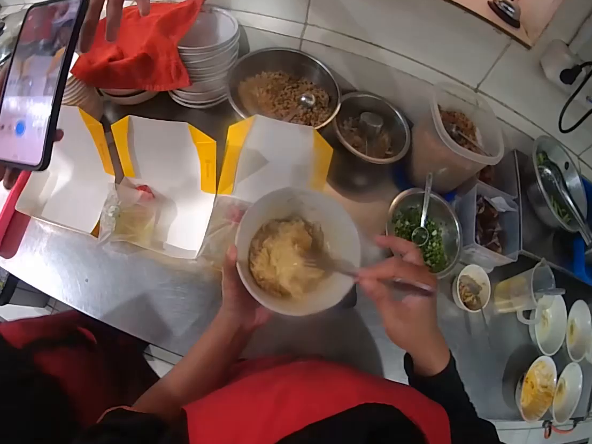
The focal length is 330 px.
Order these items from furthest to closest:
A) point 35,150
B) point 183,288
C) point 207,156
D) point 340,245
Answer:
point 183,288 > point 207,156 > point 340,245 > point 35,150

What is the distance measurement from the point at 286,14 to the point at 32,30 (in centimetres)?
51.8

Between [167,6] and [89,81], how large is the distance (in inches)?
9.89

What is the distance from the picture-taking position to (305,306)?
372 millimetres

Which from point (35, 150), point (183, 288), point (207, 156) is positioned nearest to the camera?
point (35, 150)

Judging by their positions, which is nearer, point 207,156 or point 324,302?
point 324,302

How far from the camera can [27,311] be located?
110.3 cm

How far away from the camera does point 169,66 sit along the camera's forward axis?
515mm

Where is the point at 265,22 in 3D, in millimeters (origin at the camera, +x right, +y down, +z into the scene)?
(-44, -410, 591)

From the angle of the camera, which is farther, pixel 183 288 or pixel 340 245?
pixel 183 288

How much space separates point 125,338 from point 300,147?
0.638 m

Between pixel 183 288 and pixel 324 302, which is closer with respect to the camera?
pixel 324 302

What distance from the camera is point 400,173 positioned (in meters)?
0.674

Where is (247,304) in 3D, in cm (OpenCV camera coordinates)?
(-5.7, 10.1, 39.3)

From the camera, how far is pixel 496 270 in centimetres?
66.3

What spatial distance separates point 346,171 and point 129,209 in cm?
45.1

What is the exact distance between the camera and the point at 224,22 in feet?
1.794

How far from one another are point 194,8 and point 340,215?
1.610ft

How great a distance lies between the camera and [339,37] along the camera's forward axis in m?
0.592

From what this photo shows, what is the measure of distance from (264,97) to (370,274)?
43.6 centimetres

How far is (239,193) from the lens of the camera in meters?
0.560

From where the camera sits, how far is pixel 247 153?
0.542 meters

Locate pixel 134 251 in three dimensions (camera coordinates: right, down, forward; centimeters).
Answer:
(-29.0, 5.6, 54.7)
